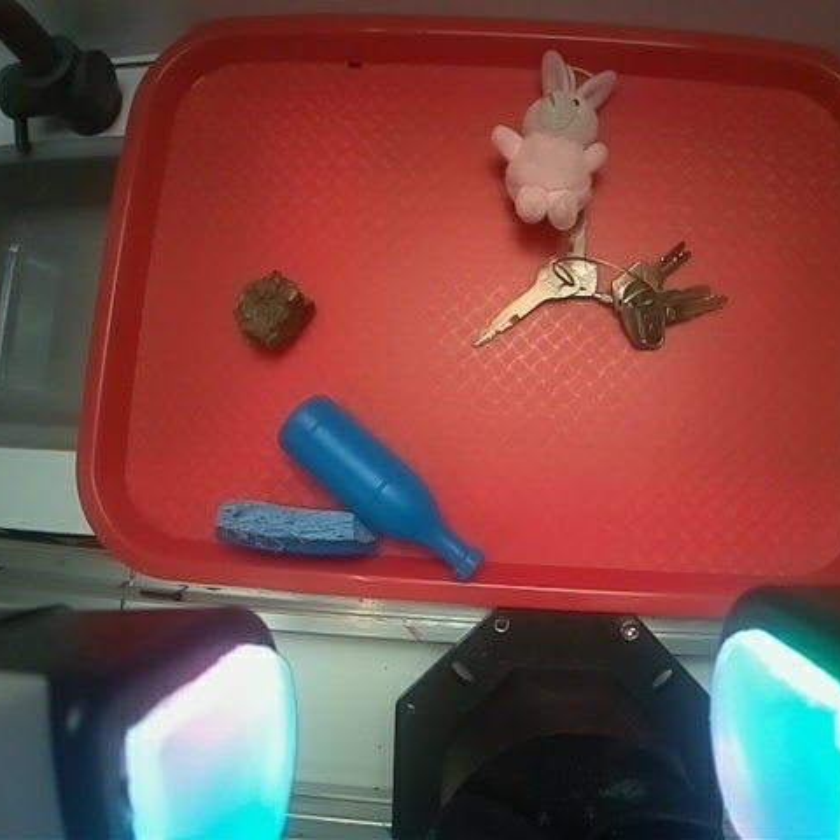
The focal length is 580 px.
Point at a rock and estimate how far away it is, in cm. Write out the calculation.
Location: (272, 312)
Edges: (246, 337), (297, 286)
Size in the image = √((297 − 246)² + (337 − 286)²) = 72 px
Physical size ≈ 3.5 cm
Distance = focal length × physical size ÷ size in the image = 580 × 3.5 ÷ 72 = 28.2 cm
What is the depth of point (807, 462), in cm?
29.6
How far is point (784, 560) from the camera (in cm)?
29.1
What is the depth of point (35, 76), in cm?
28.8
